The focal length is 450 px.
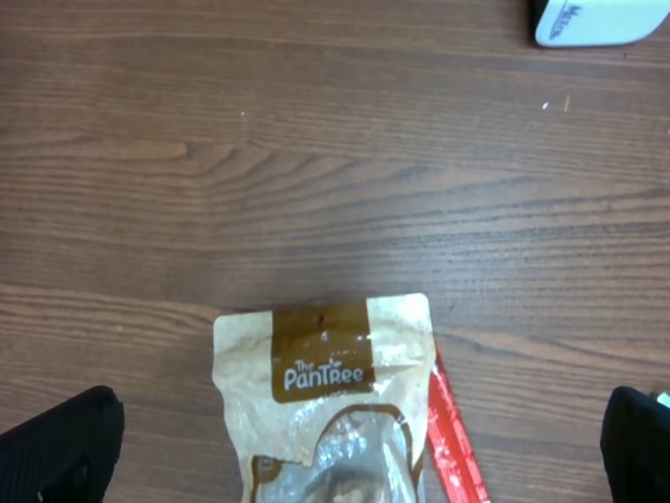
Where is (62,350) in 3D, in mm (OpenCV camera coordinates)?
(-206, 74, 349)

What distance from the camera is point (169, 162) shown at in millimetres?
357

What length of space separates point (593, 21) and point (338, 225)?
234mm

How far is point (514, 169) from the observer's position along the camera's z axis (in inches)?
13.27

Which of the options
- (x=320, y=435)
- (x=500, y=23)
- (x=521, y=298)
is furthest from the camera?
(x=500, y=23)

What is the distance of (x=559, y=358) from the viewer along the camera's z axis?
0.320 metres

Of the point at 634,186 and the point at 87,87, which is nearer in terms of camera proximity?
the point at 634,186

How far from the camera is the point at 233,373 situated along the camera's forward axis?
31.6 cm

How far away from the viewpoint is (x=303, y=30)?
362 millimetres

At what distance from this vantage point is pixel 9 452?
0.224 ft

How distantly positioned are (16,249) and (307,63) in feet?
0.883

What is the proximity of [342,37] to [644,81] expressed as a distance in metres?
0.237

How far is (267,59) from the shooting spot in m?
0.361

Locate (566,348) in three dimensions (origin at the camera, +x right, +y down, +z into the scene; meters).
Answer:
(0.168, 0.071, 0.321)

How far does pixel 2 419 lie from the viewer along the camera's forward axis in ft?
1.142

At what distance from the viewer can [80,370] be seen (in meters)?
0.347

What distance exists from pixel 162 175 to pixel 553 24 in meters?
0.312

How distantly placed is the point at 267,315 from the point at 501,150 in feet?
0.705

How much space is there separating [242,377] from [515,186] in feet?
0.796

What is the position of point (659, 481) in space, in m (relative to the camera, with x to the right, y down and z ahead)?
(0.055, 0.039, 0.074)

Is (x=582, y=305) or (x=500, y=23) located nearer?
(x=582, y=305)

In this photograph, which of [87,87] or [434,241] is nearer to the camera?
[434,241]

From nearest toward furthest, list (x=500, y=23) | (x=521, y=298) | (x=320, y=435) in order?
(x=320, y=435) → (x=521, y=298) → (x=500, y=23)
